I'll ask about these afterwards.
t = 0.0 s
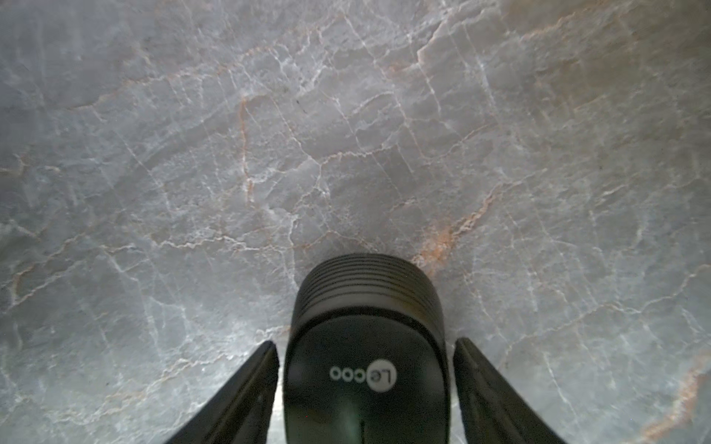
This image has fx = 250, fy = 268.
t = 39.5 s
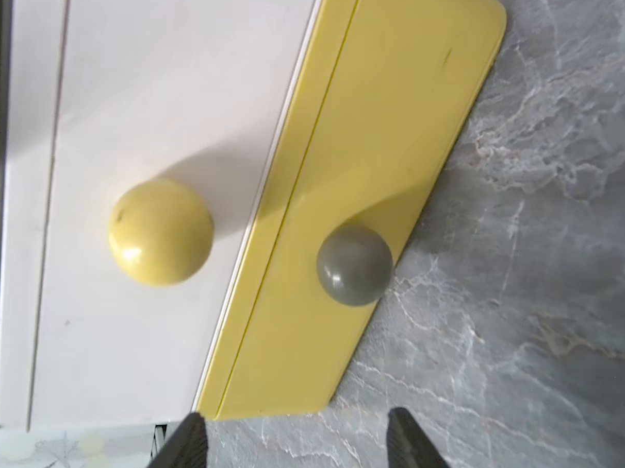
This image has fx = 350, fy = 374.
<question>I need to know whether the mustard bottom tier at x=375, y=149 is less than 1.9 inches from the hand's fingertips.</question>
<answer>no</answer>
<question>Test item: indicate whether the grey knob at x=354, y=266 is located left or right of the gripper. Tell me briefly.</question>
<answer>The grey knob at x=354, y=266? right.</answer>
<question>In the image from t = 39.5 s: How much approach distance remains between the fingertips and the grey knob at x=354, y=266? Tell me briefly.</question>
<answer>It's 1.7 inches.</answer>
